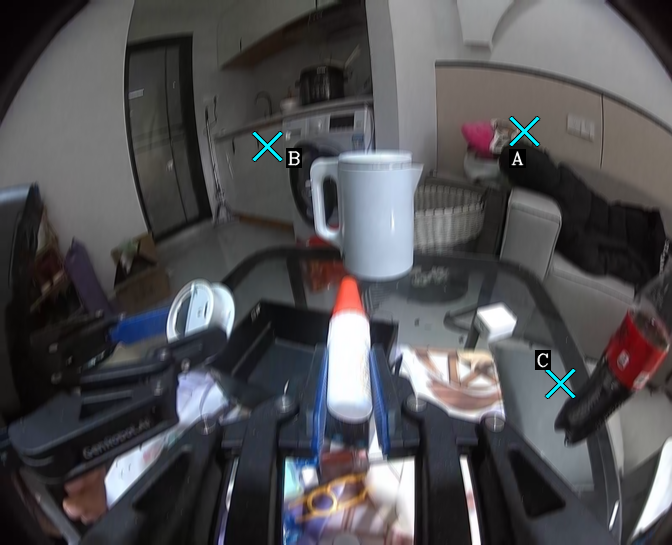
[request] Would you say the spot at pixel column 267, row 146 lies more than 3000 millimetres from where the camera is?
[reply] No
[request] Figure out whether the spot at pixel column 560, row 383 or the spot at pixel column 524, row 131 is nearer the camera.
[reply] The spot at pixel column 560, row 383 is closer to the camera.
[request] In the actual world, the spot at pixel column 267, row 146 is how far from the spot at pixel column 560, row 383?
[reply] About 1967 millimetres, straight-line.
